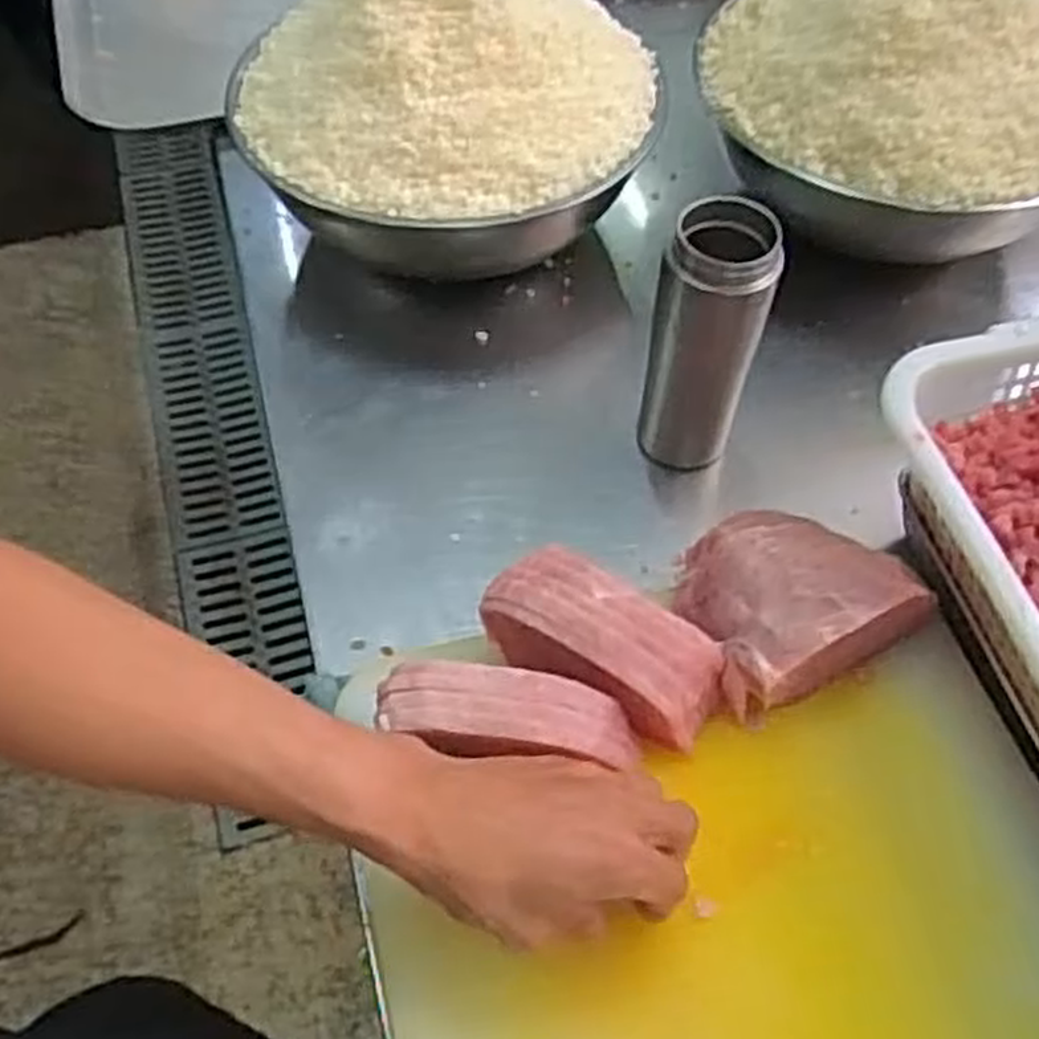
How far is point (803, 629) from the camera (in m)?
0.556
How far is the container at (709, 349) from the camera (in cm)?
65.8
